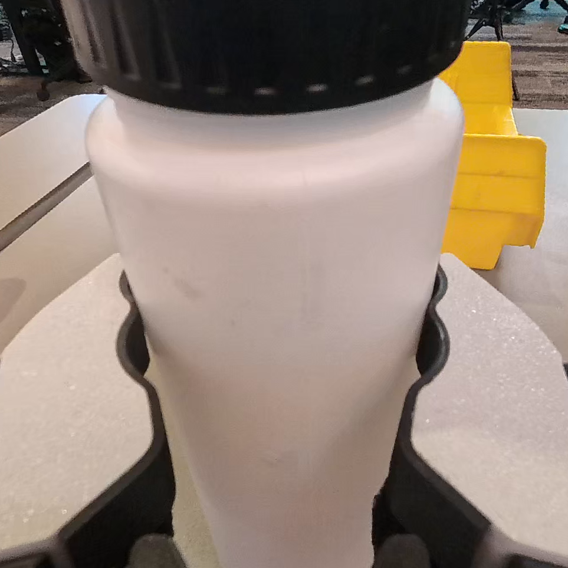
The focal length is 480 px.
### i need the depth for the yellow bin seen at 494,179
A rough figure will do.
28 cm.

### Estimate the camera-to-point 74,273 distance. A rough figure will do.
36 cm.

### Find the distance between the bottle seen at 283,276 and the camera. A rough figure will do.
7 cm.

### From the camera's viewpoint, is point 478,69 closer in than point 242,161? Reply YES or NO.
NO.

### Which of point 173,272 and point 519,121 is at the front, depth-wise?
Point 173,272.

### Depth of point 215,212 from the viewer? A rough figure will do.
7 cm.

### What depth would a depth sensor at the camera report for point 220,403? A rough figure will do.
10 cm.

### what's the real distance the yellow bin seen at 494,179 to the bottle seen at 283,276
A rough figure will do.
25 cm.

